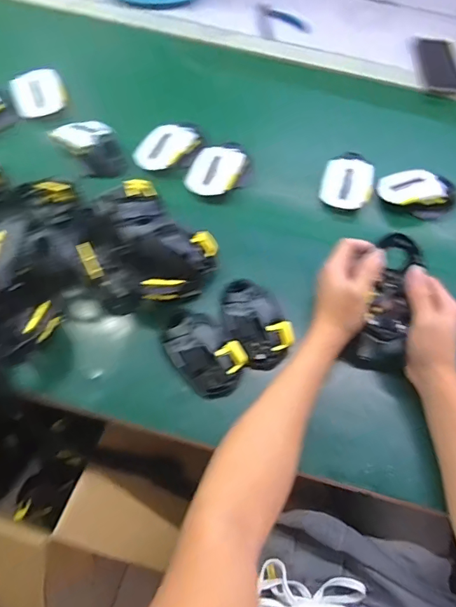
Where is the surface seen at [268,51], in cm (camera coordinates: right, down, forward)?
(7.7, -46.9, 81.5)

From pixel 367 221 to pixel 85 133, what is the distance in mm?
425

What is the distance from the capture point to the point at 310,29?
2.711 feet

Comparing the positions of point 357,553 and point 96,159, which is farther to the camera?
point 96,159

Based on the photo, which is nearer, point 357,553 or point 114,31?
point 357,553

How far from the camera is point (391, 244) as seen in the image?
1.580 ft

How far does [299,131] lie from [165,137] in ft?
1.60

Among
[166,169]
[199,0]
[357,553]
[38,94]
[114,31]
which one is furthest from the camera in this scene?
[114,31]

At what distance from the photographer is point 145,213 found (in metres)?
0.57

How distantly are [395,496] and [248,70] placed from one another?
92.5cm

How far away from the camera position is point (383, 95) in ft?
2.72

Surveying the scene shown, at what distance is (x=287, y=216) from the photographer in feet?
2.06

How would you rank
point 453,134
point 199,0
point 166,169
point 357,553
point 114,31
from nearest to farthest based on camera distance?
point 357,553
point 166,169
point 453,134
point 199,0
point 114,31

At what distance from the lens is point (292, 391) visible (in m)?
0.42

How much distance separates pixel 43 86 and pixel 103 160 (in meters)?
0.18

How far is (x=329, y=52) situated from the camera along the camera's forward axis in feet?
2.67

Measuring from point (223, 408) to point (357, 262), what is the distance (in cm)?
22.4

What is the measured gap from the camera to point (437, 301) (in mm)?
446

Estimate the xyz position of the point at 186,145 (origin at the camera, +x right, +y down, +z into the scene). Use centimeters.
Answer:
(-5.9, -22.6, 63.2)

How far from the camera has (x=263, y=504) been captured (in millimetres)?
356

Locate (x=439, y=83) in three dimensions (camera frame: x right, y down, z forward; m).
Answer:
(0.377, -0.390, 0.754)

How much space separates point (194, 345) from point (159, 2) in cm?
77.4

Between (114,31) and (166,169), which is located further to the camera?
(114,31)
